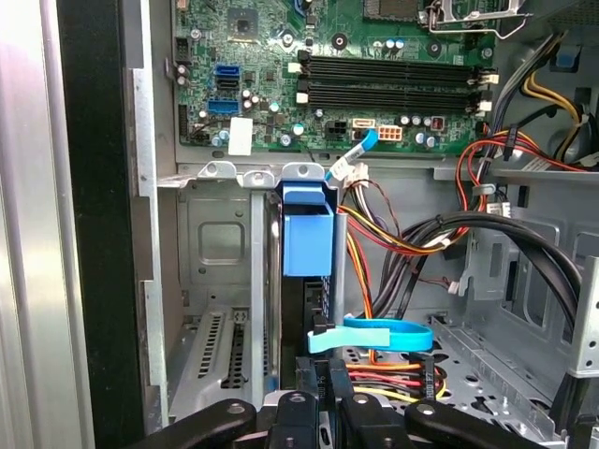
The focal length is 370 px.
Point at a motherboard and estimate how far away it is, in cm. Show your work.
Location: (319, 72)
Edge pixels: (175, 77), (496, 77)
Size in pixels = 496 - 175 = 321 px
Actual size ≈ 23.8 cm
Depth = focal length * actual size / size in pixels = 370 * 23.8 / 321 = 27.4 cm
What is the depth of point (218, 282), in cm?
31.4
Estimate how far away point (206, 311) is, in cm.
30.9
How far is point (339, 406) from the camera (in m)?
0.112
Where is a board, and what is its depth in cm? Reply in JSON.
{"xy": [241, 33], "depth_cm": 27.0}
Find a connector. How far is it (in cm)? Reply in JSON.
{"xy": [389, 133], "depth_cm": 28.5}
